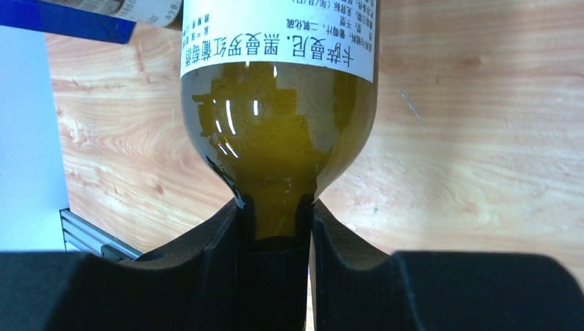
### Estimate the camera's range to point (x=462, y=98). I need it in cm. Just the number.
18.1

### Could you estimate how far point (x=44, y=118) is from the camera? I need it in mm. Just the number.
593

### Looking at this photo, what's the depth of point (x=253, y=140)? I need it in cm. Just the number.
9.3

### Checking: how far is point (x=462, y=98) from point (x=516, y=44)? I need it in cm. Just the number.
3.7

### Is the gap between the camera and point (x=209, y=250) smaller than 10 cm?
Yes.

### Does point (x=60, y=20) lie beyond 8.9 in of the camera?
Yes.

